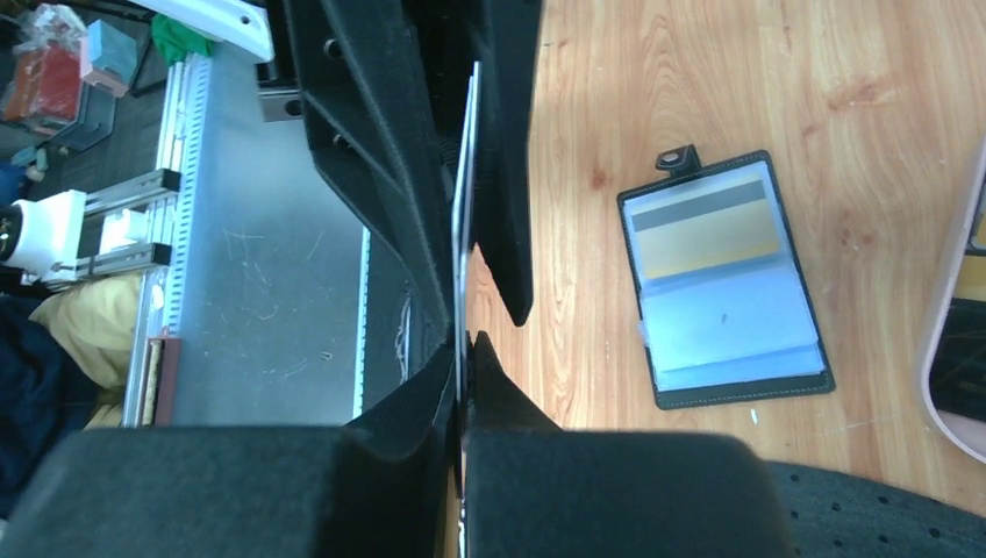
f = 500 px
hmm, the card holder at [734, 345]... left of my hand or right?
right
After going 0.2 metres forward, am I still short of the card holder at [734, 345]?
no
